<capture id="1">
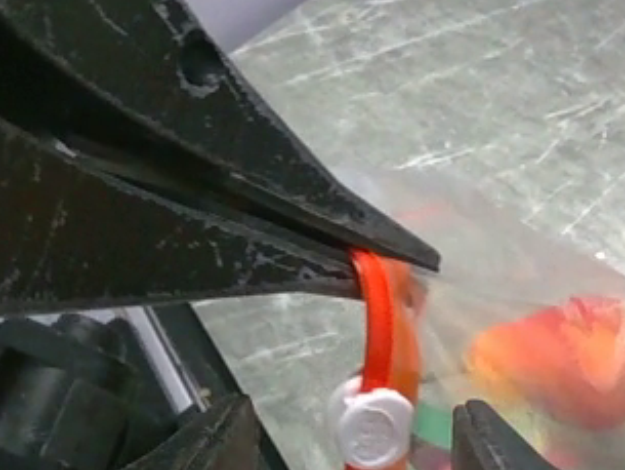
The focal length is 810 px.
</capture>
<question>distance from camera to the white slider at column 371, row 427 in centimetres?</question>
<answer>Roughly 14.5 cm.</answer>
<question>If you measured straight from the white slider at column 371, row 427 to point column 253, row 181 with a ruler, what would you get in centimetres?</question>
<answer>Roughly 5.2 cm.</answer>
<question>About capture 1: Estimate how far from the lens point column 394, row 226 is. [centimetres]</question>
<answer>Roughly 15.5 cm.</answer>
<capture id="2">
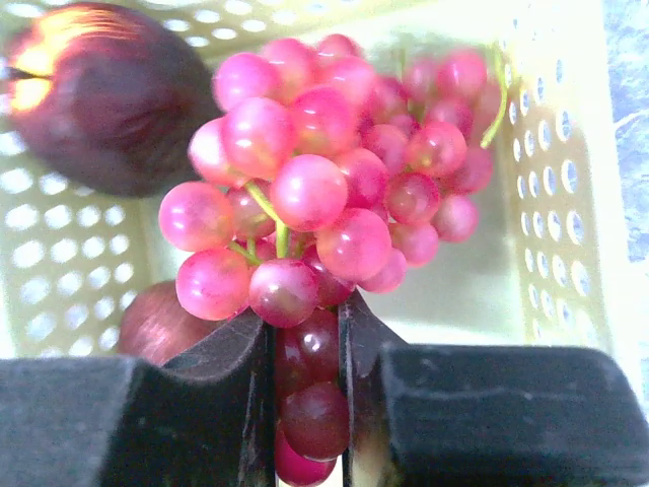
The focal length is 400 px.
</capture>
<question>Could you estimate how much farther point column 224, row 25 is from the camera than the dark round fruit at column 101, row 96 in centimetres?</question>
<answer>Roughly 4.7 cm.</answer>
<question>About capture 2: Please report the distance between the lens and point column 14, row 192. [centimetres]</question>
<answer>Roughly 15.7 cm.</answer>
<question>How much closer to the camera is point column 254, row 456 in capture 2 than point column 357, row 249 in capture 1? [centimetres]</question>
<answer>6.5 cm.</answer>
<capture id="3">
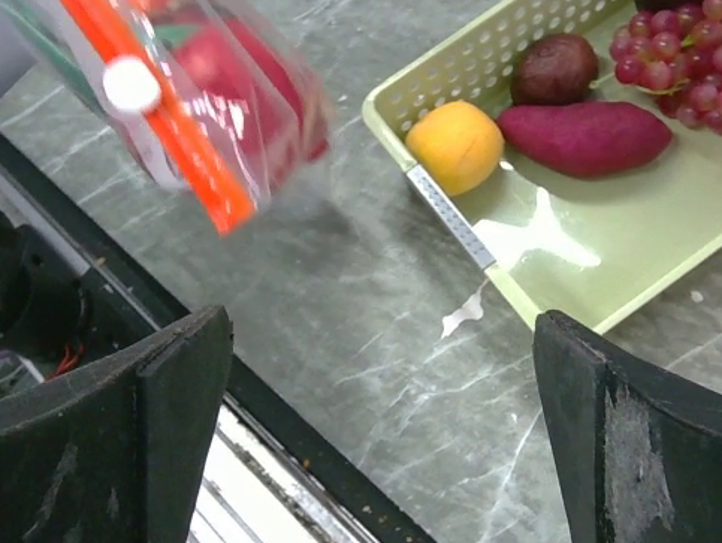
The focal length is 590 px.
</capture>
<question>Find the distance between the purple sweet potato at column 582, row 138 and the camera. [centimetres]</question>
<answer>Roughly 37.2 cm.</answer>
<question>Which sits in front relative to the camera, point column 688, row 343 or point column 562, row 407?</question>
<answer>Point column 562, row 407.</answer>
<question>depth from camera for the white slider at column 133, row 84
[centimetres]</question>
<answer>Roughly 17.5 cm.</answer>
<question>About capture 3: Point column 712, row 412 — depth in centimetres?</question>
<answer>Roughly 7.8 cm.</answer>
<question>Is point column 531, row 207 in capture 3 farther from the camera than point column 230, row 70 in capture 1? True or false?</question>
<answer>True.</answer>
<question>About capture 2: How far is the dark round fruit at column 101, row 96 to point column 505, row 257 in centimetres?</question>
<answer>Roughly 17.4 cm.</answer>
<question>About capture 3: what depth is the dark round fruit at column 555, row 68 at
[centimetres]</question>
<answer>Roughly 38.8 cm.</answer>
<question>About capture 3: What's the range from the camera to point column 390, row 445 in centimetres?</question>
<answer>Roughly 38.8 cm.</answer>
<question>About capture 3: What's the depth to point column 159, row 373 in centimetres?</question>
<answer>Roughly 11.1 cm.</answer>
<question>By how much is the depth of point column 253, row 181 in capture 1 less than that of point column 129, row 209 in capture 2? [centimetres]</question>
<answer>8.6 cm.</answer>
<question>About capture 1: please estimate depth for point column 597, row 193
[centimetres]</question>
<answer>Roughly 46.4 cm.</answer>
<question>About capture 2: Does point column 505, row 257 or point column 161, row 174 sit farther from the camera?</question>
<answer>Point column 505, row 257.</answer>
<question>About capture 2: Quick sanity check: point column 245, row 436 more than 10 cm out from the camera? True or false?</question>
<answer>False.</answer>
